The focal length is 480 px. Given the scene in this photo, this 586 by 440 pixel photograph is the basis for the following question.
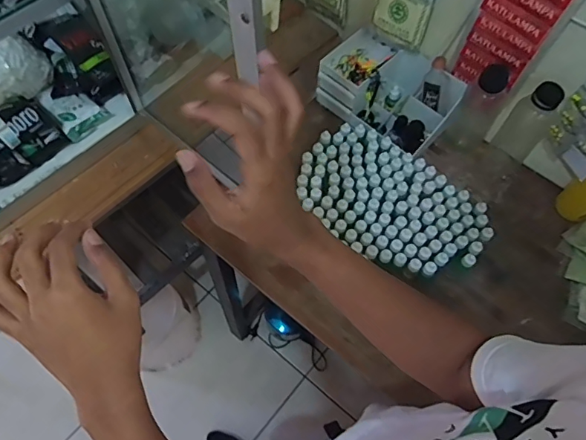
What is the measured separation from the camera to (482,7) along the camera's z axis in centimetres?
68.8

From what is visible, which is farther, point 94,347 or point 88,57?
point 88,57

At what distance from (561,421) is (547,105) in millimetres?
564

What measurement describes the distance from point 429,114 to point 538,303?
0.367 meters

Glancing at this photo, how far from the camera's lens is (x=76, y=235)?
14.91 inches

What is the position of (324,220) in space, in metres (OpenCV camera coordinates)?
(0.051, 0.001, 0.761)

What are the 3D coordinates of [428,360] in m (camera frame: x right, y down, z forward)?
(0.127, 0.132, 0.448)

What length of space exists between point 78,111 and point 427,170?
1.848ft

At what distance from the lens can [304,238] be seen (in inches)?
16.24

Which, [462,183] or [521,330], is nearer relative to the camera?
[521,330]

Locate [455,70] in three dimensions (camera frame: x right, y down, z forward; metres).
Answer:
(0.278, -0.254, 0.818)

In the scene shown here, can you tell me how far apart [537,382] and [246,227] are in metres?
0.242

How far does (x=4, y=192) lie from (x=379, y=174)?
22.55 inches

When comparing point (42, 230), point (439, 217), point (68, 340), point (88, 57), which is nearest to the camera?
point (68, 340)

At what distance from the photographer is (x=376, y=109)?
0.886 metres

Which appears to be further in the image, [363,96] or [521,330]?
[363,96]

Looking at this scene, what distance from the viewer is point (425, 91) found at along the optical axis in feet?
2.801

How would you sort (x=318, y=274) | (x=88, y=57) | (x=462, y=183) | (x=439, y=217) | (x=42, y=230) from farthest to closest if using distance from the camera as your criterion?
(x=462, y=183), (x=439, y=217), (x=88, y=57), (x=318, y=274), (x=42, y=230)

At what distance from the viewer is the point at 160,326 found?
1234 mm

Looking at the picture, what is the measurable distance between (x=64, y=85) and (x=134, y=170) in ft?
0.527

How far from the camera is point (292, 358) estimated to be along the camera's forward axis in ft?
4.623

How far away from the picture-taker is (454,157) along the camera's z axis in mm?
876

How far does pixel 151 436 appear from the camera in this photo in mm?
360
